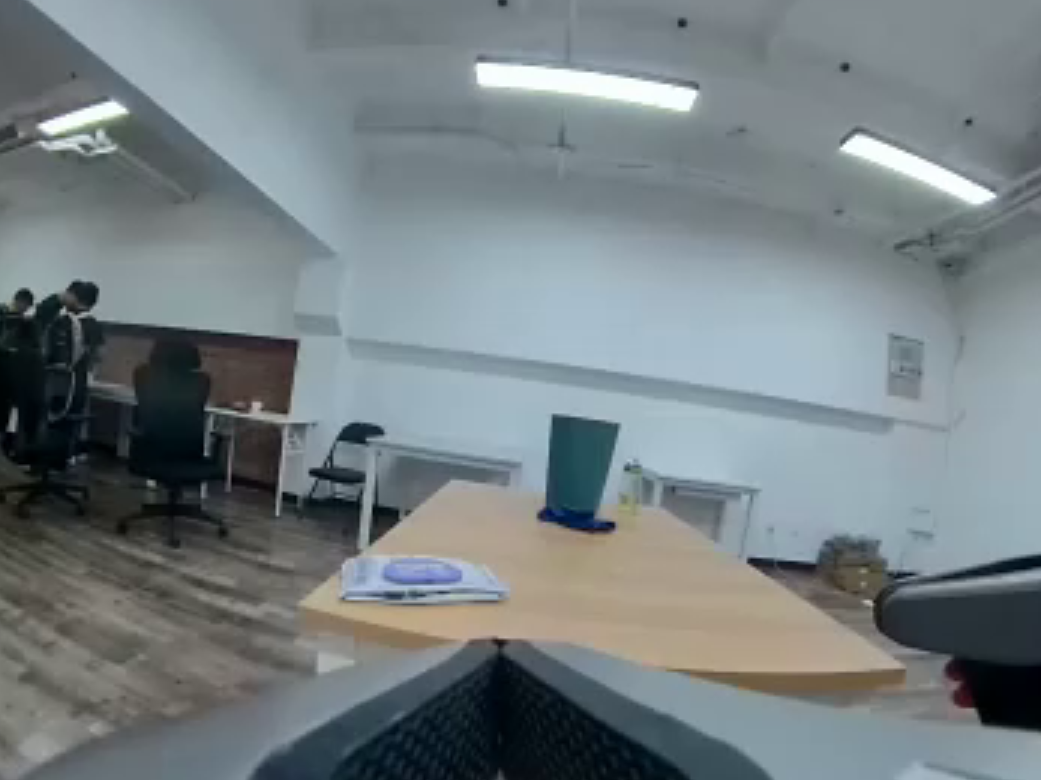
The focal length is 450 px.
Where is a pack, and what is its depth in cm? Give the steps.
Pixel: (421, 577)
Opposite edges: (340, 580), (499, 580)
Size in the image = 499 - 340 = 159 px
Physical size ≈ 21.8 cm
Distance = focal length × physical size / size in the image = 450 × 21.8 / 159 = 61.7 cm
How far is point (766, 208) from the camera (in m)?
3.463
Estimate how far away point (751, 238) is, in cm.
347.2
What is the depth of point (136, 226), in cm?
390.1
